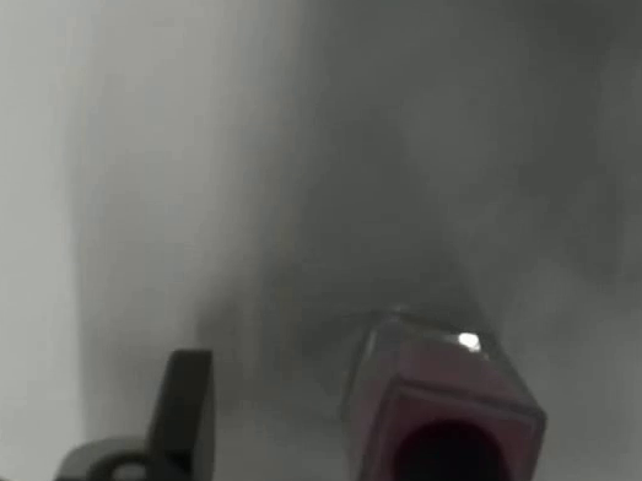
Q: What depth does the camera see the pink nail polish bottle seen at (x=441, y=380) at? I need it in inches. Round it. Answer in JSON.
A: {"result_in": 6}
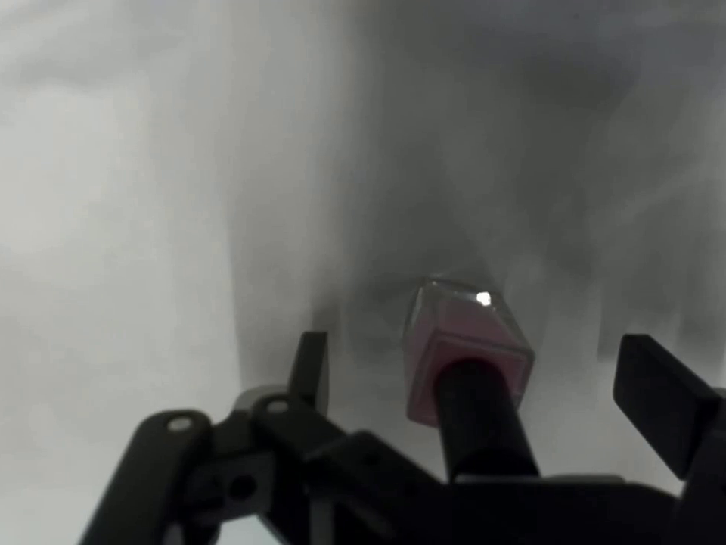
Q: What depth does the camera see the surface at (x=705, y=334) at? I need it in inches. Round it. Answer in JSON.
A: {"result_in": 7}
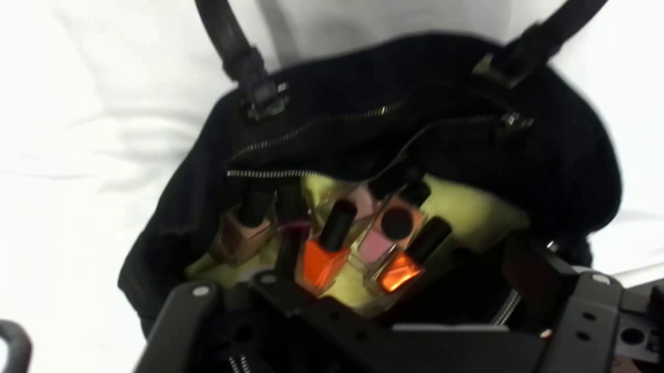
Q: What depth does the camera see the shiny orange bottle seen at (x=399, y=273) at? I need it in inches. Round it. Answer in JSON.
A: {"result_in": 12}
